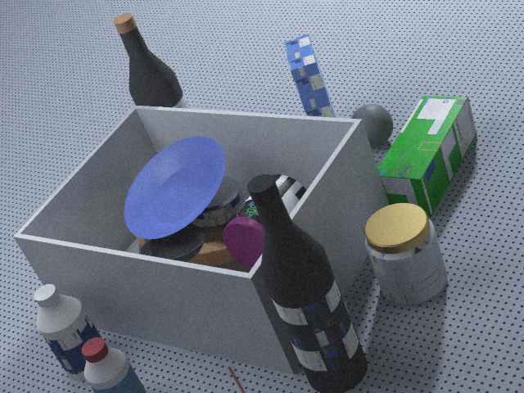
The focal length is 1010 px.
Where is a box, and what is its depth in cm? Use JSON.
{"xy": [309, 78], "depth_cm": 149.2}
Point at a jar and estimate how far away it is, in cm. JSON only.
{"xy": [405, 254], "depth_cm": 122.7}
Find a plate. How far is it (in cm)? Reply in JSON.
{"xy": [174, 187], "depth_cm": 143.7}
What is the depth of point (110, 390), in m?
1.241
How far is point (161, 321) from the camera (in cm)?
133.3
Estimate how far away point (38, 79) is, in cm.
214.1
